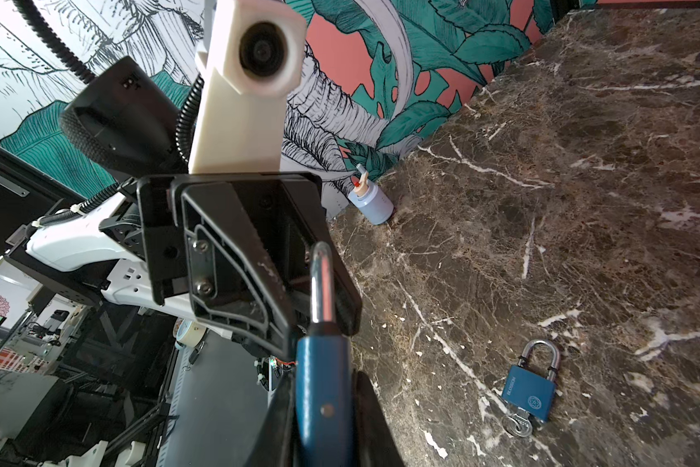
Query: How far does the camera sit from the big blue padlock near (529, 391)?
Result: about 27.2 centimetres
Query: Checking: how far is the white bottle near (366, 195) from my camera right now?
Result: about 52.9 centimetres
